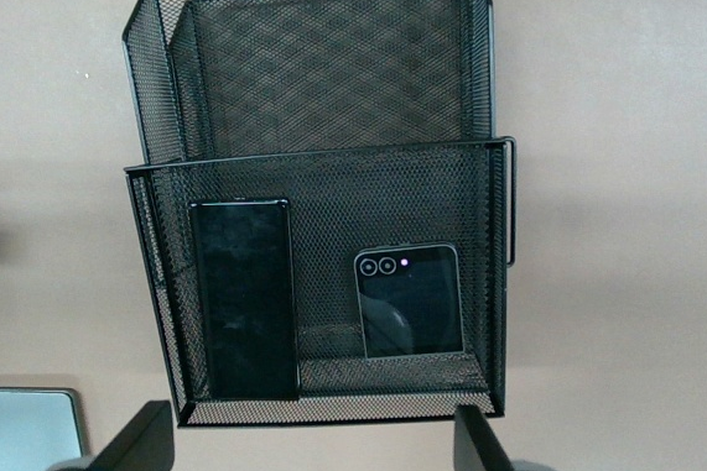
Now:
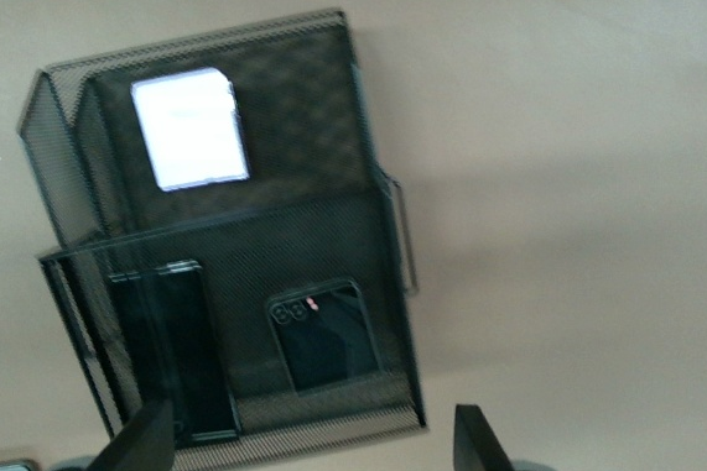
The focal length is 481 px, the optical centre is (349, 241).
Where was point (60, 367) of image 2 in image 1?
[116, 301]
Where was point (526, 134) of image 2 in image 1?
[644, 119]
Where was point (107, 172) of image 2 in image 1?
[194, 103]
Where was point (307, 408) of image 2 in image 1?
[371, 377]
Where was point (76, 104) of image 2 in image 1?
[175, 26]
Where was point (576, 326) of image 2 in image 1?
[662, 339]
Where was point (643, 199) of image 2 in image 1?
out of view
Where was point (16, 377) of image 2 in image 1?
[73, 304]
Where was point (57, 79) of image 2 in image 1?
out of view
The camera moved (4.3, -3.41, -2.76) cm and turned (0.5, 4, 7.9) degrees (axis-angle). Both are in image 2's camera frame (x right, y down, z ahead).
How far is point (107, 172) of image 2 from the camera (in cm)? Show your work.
In image 1: (194, 103)
Lens distortion: small
Without the rotation = (194, 103) rotated by (-0.5, -4, -7.9) degrees = (139, 129)
Shift in y = 129 - 172 = -43 px
Pixels from centre = 129 - 241 = -112 px
Depth = (focal length * move down - pixels from centre * move ahead) / shift = (481 * (-3.41) - (-112) * (-2.76)) / (-43) = (-1640.21 - 309.12) / (-43) = -1949.33 / (-43) = 45.3 cm
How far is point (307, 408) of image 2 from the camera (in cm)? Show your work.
In image 1: (371, 377)
Lens distortion: small
Without the rotation = (371, 377) rotated by (-0.5, -4, -7.9) degrees = (356, 379)
Shift in x = 356 - 307 = 49 px
Pixels from centre = 356 - 349 = 7 px
Depth = (focal length * move right - pixels from centre * move ahead) / shift = (481 * 4.3 - 7 * (-2.76)) / 49 = (2068.3 - (-19.32)) / 49 = 2087.62 / 49 = 42.6 cm
